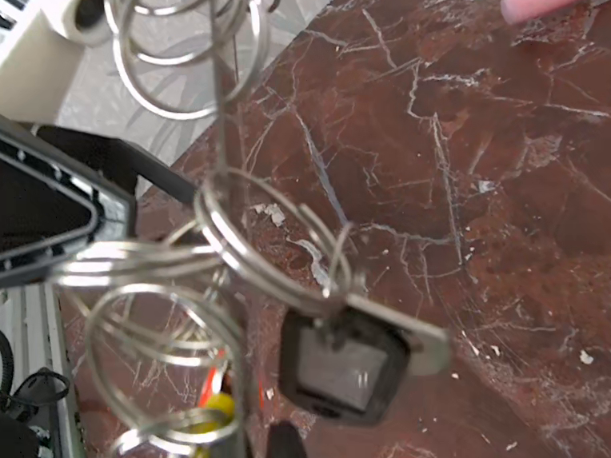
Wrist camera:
Which is further into the scene, pixel (551,60) or pixel (76,376)?
=> pixel (76,376)
distance from camera to pixel (501,419), in centimeters?
=> about 30 cm
Work out how far pixel (473,246) is from the camera's viewpoint. Use centimeters.
=> about 36 cm
What is the depth value of pixel (314,447), in centimeters?
=> about 35 cm
